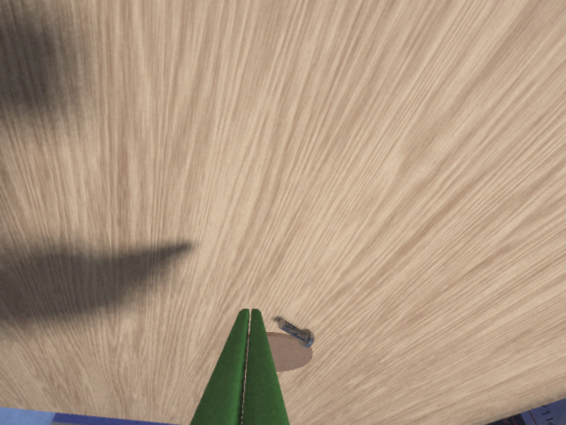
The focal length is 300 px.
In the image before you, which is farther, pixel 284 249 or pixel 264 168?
pixel 284 249

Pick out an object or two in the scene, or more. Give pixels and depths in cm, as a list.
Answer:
- coaster (286, 351): 29.9 cm
- bolt (302, 335): 26.3 cm

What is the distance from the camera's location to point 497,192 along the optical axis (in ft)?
0.55

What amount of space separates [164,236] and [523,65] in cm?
20.4

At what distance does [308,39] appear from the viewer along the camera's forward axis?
4.61 inches

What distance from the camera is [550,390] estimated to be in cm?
37.5

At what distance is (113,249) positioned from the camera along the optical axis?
0.20 meters

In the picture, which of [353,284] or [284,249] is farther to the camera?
[353,284]

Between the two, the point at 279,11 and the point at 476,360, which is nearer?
the point at 279,11

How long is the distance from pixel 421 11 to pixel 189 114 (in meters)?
0.10

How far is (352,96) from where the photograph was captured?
0.432ft

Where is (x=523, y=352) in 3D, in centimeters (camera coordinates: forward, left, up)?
(30.3, -24.3, -14.2)

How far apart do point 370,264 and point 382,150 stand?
9.1 cm

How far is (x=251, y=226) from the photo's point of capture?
187mm

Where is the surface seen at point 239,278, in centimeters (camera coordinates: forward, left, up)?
(22.4, 3.3, -4.9)

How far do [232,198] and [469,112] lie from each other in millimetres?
125

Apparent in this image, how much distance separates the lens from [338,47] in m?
0.12

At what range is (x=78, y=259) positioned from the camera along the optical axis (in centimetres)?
21.1
